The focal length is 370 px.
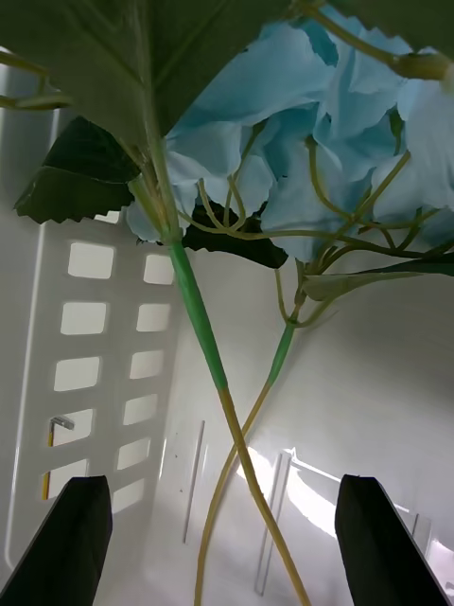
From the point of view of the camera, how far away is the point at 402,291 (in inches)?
6.04

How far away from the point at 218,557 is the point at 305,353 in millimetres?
125

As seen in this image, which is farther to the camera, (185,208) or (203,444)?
(203,444)

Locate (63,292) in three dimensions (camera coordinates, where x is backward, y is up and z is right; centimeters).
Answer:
(-15.9, 0.5, -6.9)

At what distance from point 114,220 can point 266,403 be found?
0.12 metres

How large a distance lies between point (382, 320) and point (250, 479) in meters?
0.10

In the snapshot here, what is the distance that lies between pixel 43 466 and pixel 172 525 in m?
0.09

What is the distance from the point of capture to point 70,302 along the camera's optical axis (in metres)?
0.16

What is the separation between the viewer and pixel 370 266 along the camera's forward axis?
15.9 centimetres

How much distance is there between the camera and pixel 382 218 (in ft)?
0.38

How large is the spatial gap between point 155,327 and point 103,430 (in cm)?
5.9

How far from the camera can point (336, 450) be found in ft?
0.55

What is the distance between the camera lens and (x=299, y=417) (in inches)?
7.01

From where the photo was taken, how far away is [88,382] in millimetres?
176

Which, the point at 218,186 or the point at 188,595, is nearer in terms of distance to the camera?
the point at 218,186

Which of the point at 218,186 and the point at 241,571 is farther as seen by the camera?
the point at 241,571

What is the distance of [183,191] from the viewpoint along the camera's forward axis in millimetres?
139

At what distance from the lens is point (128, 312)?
18.6cm

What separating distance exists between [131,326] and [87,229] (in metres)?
0.05

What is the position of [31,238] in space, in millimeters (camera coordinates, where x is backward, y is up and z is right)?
(-145, 26, -76)

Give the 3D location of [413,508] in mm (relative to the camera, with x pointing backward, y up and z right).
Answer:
(-150, -84, 77)
